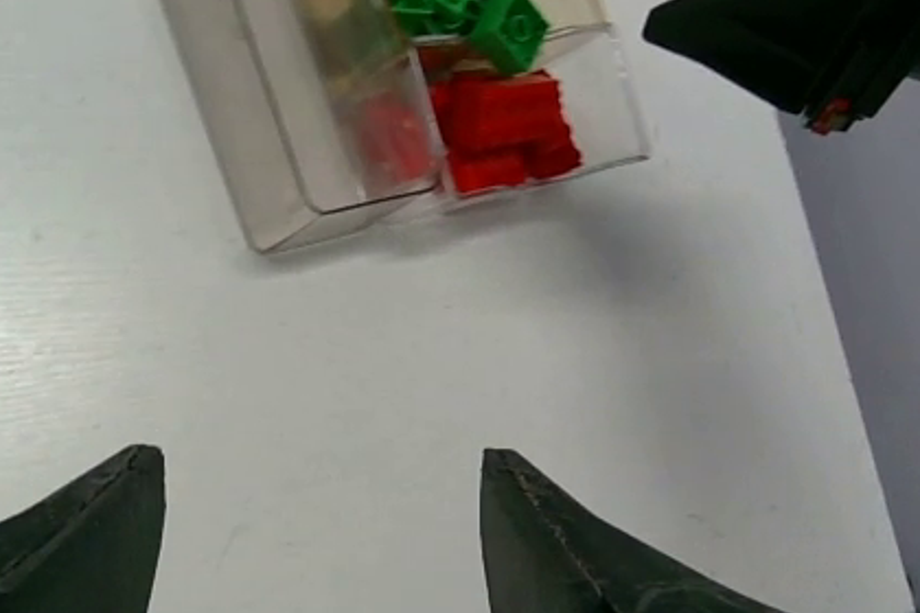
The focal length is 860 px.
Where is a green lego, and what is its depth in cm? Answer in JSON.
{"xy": [509, 31], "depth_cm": 44.3}
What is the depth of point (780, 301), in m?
0.65
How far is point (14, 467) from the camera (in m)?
0.34
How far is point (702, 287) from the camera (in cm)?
60.1
